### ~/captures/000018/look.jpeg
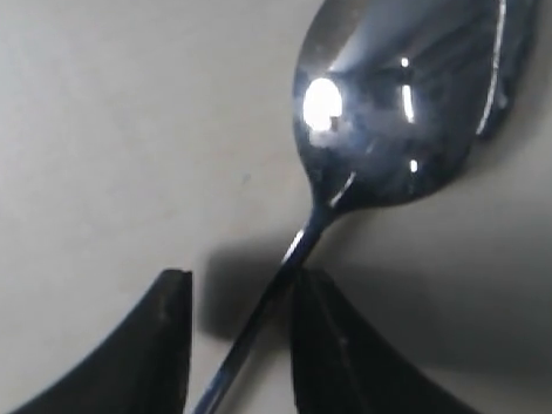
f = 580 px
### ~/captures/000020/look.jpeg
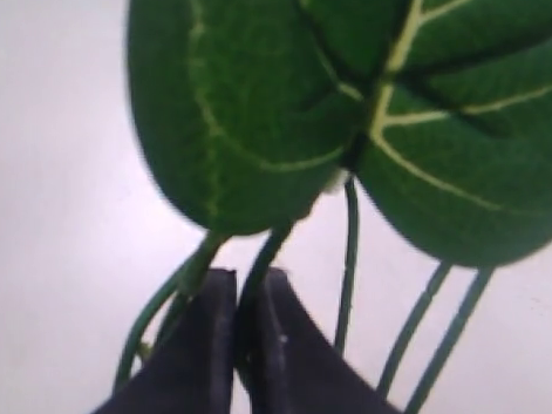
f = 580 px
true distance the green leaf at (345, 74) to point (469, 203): 29mm.
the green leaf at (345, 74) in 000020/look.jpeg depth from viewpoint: 80mm.
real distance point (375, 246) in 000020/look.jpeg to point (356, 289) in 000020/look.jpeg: 36mm.
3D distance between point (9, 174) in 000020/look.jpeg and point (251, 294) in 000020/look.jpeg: 348mm.
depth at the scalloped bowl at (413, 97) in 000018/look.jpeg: 107mm.
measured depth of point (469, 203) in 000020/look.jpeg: 91mm.
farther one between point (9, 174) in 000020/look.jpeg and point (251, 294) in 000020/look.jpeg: Point (9, 174) in 000020/look.jpeg.
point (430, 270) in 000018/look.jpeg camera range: 123mm.
